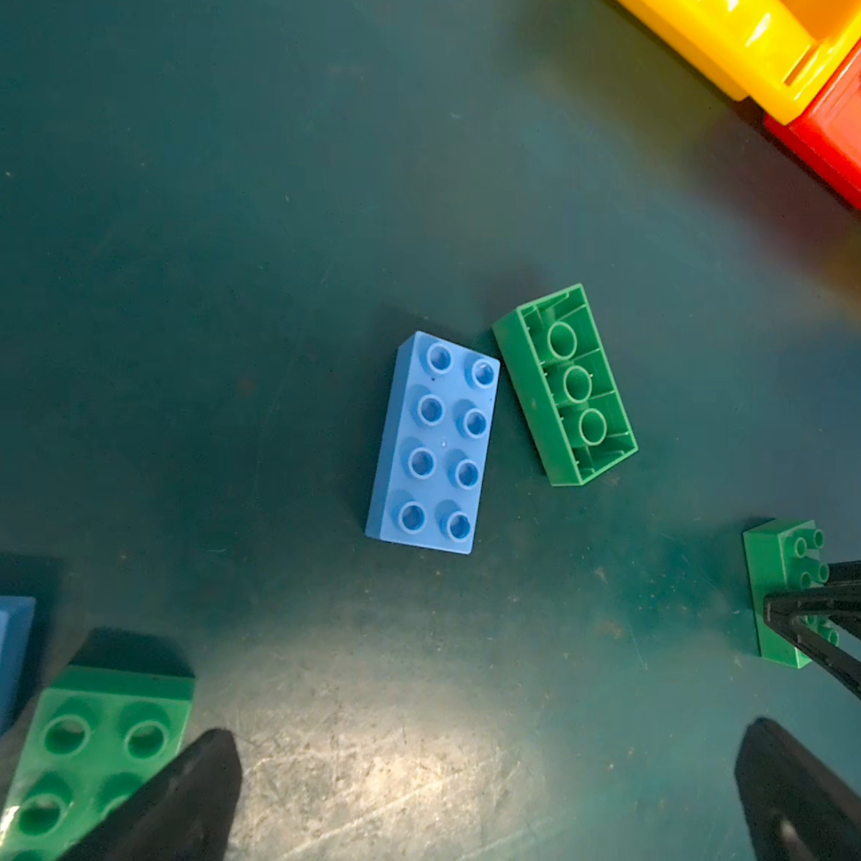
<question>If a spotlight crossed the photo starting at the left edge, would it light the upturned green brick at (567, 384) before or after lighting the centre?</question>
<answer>after</answer>
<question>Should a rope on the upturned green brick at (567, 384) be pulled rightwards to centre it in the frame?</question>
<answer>no</answer>
